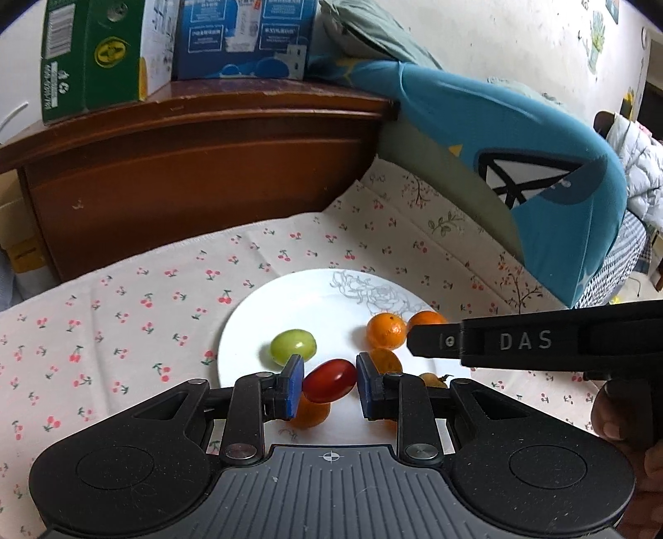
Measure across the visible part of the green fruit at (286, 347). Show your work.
Physical size ≈ 3.4 cm
Opposite edges: (270, 351), (315, 341)
Apparent size = sqrt((315 - 270)^2 + (351 - 341)^2) = 46 px
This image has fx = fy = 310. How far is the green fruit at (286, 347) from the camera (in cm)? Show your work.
Distance = focal length * physical size / apparent size = 310 * 3.4 / 46 = 22.9 cm
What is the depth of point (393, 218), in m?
0.366
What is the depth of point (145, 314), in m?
0.242
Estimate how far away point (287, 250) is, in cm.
34.5
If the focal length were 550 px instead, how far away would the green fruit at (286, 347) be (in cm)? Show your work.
Distance = focal length * physical size / apparent size = 550 * 3.4 / 46 = 40.7 cm
